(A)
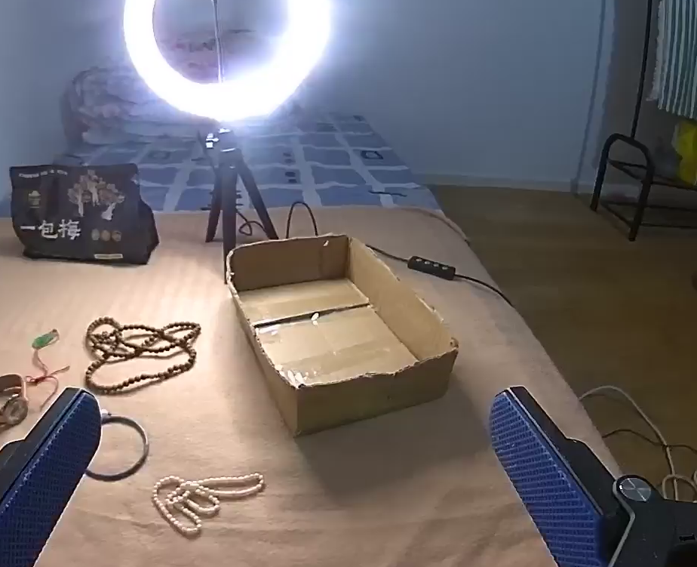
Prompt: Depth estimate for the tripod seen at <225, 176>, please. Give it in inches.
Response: 23.4

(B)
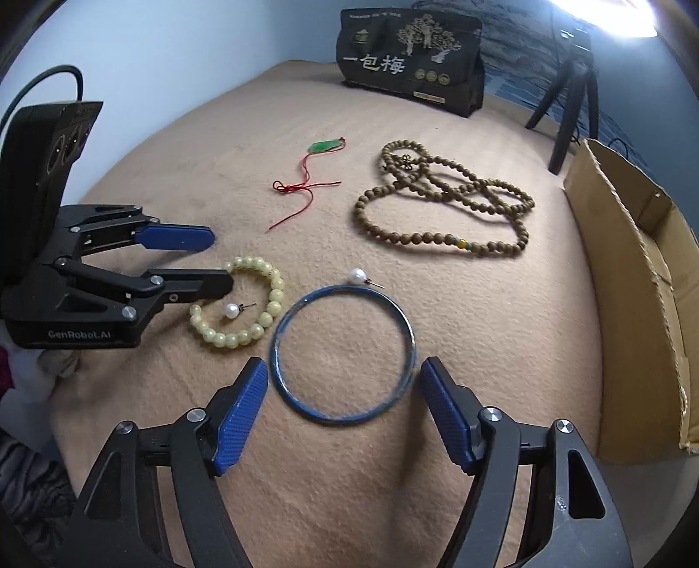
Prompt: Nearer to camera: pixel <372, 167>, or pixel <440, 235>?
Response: pixel <440, 235>

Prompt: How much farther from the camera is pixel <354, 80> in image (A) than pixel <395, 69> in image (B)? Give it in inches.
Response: 57.0

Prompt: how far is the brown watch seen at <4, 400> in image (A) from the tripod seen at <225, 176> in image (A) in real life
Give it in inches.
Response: 15.7

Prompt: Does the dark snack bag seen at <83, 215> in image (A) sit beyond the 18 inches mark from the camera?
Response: yes

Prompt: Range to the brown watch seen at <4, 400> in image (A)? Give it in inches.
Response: 14.4

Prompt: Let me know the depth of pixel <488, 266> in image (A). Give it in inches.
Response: 56.0

